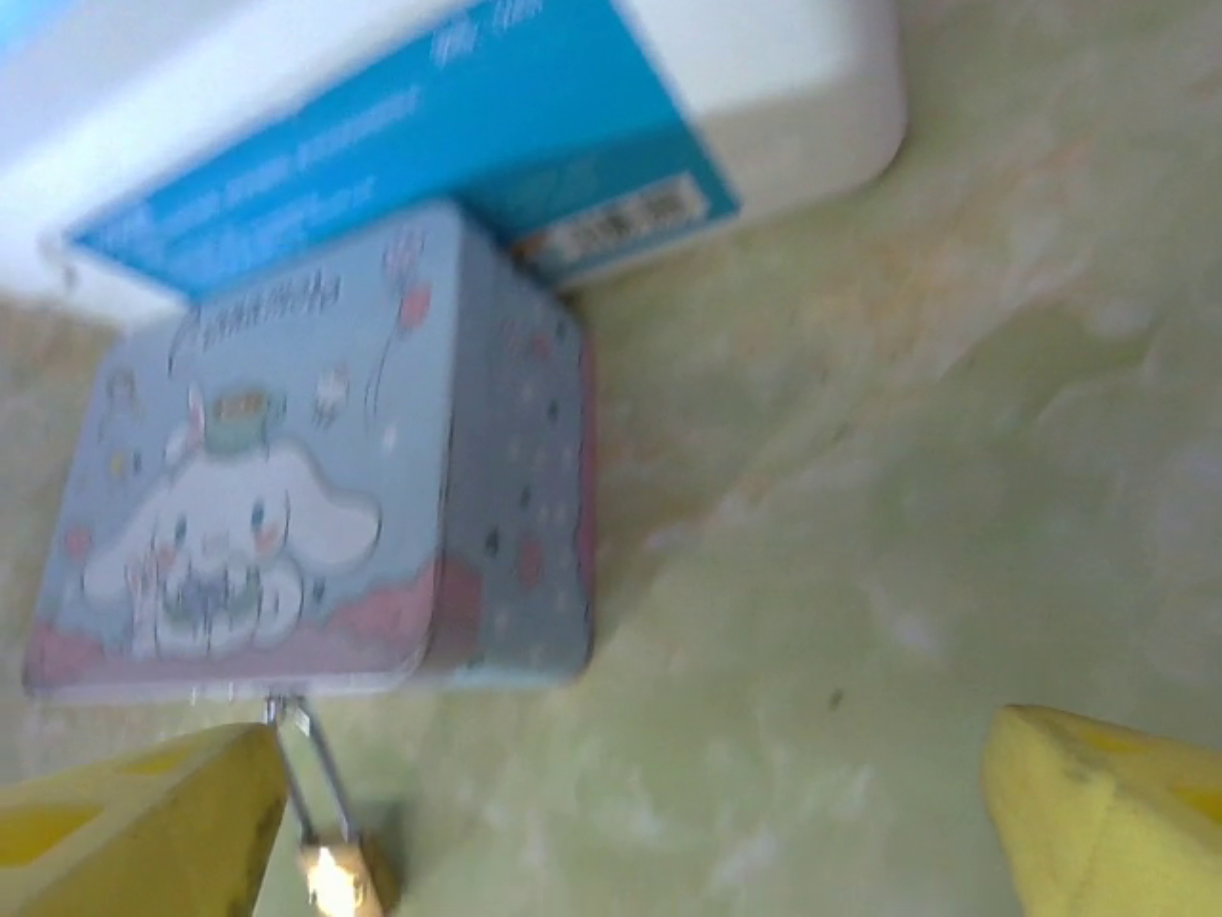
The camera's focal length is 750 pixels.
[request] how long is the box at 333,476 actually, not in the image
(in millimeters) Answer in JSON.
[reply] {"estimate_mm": 183}
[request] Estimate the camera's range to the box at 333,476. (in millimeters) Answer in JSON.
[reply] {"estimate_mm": 194}
